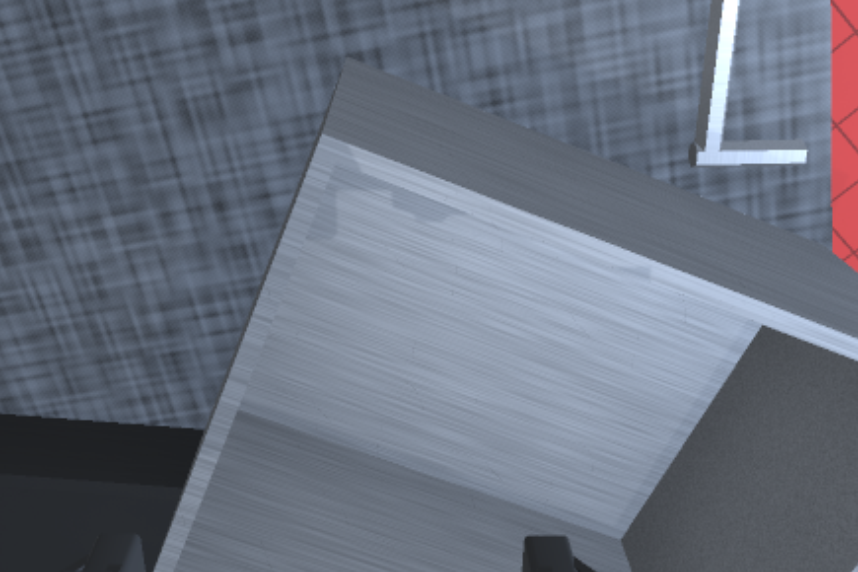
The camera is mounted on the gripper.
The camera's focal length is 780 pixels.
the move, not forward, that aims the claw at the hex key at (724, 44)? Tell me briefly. 99mm right and 74mm up, roughly.
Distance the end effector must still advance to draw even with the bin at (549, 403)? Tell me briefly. Close to 108mm.
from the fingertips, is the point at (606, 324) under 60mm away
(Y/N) N
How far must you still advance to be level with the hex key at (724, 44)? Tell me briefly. Around 105mm to go.
